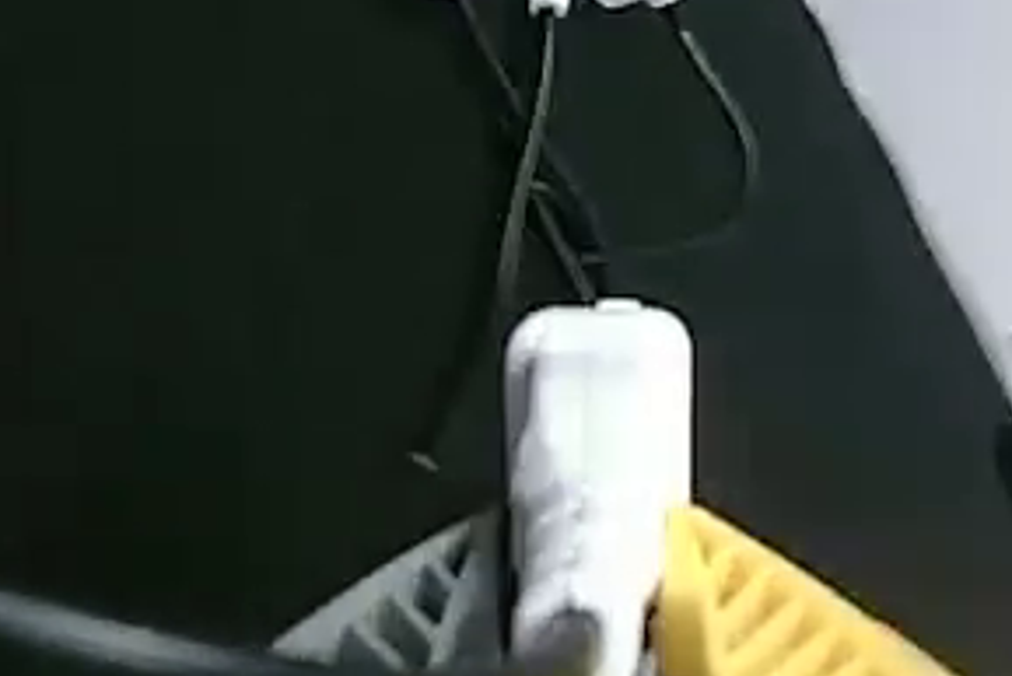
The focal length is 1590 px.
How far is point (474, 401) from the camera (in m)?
0.34
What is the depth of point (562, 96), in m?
0.38
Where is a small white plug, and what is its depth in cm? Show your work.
Location: (597, 373)
Endpoints: (513, 513), (667, 513)
Size in pixels = 667 − 513 = 154 px
Physical size ≈ 1.2 cm
Depth = focal length × physical size ÷ size in pixels = 1590 × 1.2 ÷ 154 = 12.4 cm
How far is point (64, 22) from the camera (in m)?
0.27
